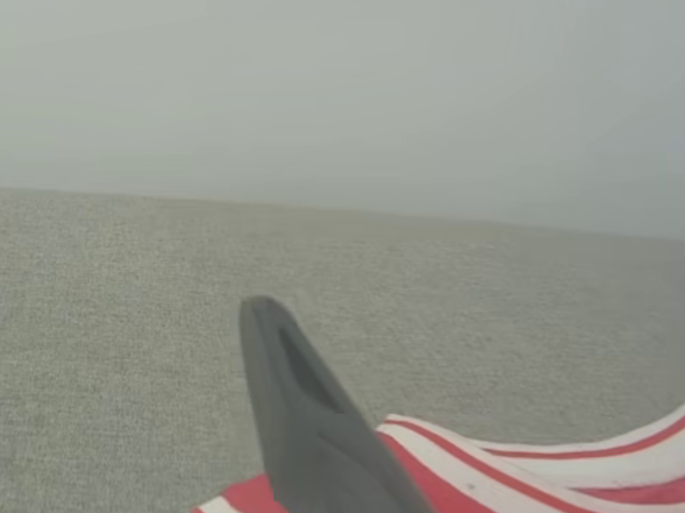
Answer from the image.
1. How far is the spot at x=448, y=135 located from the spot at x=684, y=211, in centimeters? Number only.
25.2
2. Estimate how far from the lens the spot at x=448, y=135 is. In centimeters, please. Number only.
62.2
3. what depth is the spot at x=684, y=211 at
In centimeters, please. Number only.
72.7
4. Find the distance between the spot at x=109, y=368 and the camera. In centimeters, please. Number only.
25.4
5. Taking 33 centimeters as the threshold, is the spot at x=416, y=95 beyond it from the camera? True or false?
true
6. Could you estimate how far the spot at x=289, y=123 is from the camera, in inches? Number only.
22.8
